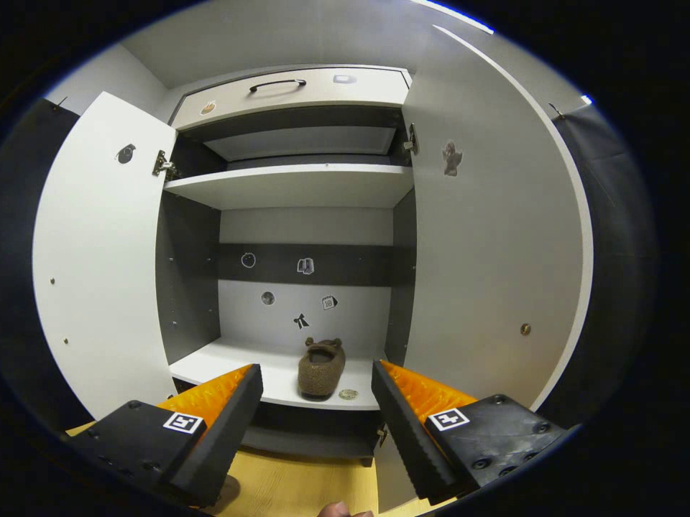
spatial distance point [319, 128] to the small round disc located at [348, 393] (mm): 656
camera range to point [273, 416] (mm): 459
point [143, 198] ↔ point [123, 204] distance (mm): 53
